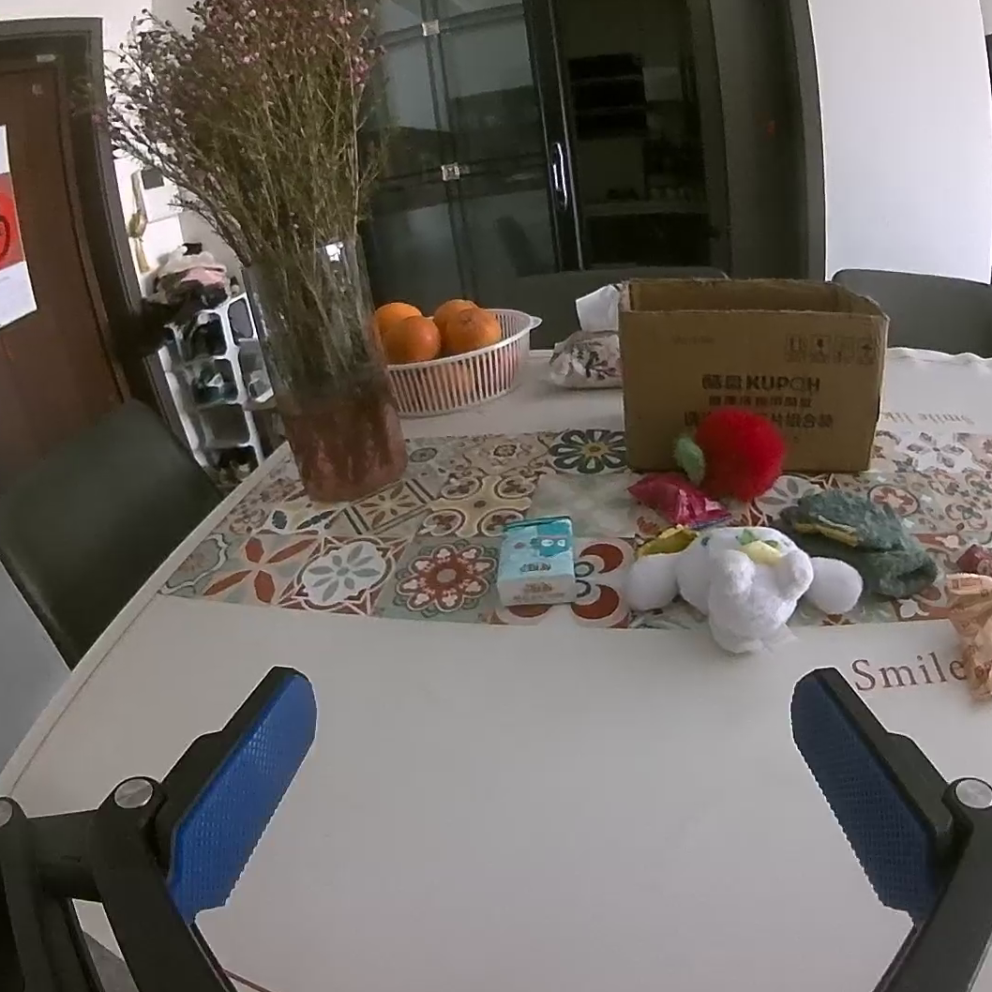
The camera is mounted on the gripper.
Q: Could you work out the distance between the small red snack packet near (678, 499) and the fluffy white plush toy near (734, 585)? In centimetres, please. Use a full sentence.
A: The small red snack packet and the fluffy white plush toy are 15.4 centimeters apart.
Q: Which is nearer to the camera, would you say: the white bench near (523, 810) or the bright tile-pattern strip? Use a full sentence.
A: Of the white bench and the bright tile-pattern strip, the shallower in depth is the white bench.
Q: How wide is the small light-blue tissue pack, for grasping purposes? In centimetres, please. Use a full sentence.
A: The small light-blue tissue pack is approximately 5.3 centimeters in width.
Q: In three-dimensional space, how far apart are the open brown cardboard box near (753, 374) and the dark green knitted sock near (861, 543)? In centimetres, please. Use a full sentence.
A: From the open brown cardboard box to the dark green knitted sock it is 17.4 centimeters.
